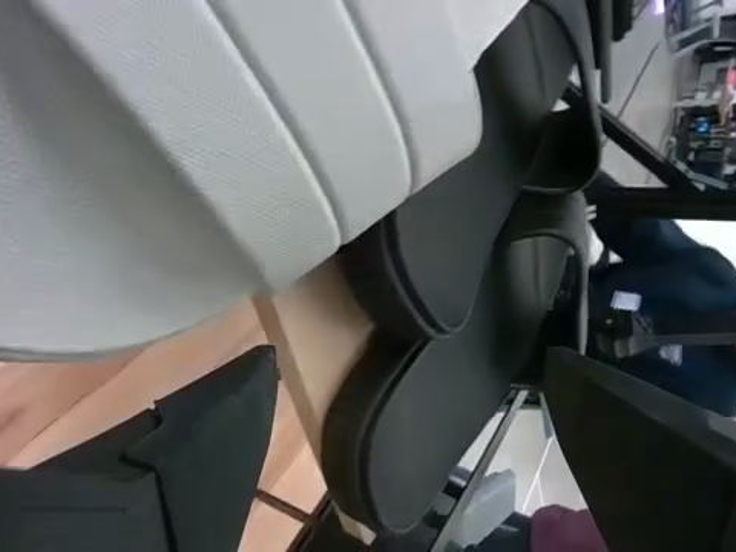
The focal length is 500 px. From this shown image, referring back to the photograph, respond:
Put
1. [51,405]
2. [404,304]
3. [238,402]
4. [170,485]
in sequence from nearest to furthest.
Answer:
[170,485]
[238,402]
[404,304]
[51,405]

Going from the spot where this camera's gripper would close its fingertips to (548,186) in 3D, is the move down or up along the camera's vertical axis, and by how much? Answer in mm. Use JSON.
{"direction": "up", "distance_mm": 67}

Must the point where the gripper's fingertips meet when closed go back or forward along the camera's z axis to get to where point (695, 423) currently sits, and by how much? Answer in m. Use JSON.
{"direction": "back", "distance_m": 0.040}

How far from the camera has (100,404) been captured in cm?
27.5

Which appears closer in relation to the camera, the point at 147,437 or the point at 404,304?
the point at 147,437

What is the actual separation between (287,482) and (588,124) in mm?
342

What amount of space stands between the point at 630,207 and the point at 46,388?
0.71m

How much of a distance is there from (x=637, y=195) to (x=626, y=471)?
705 mm

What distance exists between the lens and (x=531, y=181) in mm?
265

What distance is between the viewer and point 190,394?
0.258 ft

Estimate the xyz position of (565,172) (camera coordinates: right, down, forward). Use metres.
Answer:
(0.104, -0.055, 0.261)

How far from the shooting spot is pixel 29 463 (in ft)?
0.81

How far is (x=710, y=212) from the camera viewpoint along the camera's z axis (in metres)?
0.64

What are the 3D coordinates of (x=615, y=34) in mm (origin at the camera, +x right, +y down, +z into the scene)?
(435, -424, 868)

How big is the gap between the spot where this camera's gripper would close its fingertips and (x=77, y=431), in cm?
23.9

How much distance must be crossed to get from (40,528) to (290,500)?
41.1 centimetres

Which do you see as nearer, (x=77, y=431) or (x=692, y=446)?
(x=692, y=446)

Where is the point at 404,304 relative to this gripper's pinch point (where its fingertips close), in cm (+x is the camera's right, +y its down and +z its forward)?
(0.3, -1.0, 7.3)

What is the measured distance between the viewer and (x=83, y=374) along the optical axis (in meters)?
0.27

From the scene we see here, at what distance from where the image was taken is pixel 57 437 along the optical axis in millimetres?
258

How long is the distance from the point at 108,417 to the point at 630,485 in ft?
0.92

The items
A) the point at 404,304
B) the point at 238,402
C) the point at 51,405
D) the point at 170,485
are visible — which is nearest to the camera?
the point at 170,485

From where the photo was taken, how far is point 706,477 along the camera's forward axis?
0.204 feet

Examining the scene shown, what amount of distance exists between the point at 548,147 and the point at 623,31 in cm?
77.6

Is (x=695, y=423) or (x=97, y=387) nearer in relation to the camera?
(x=695, y=423)

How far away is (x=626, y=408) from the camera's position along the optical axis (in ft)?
0.25

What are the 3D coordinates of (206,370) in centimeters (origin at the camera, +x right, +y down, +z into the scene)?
(-10.8, 6.3, 33.1)
